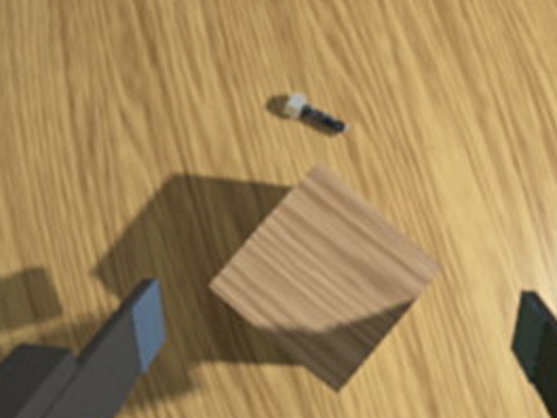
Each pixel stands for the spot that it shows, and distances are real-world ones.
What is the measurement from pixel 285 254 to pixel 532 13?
0.18 meters

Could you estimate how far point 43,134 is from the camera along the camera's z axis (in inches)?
8.61

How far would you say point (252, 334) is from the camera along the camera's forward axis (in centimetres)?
20.5

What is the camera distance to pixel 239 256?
15.8 centimetres

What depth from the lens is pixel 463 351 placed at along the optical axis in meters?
0.20

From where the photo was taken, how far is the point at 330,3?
0.735ft

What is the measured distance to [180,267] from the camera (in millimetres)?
209

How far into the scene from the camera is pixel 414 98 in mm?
217

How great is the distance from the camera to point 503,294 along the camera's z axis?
0.20 metres

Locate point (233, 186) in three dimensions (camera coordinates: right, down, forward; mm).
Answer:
(-19, -9, 213)

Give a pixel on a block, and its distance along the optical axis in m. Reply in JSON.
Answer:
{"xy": [325, 277], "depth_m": 0.156}

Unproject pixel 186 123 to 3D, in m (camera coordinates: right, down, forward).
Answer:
(-0.039, -0.036, 0.217)

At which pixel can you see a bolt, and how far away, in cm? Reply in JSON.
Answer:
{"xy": [313, 112], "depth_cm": 21.0}
